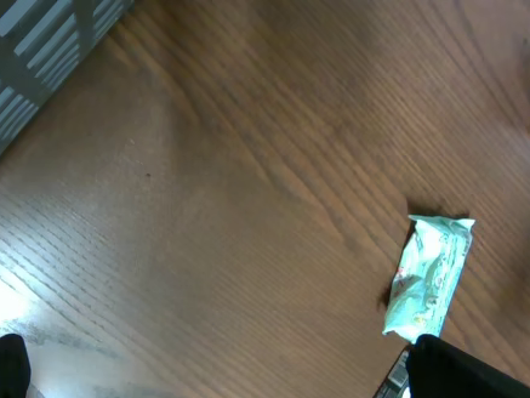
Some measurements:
Please estimate the real-world length of the mint-green snack packet at (437, 248), taking its longest visible dimension. A rough figure will do.
11cm

the mint-green snack packet at (437, 248) how wide
A rough figure will do.
5cm

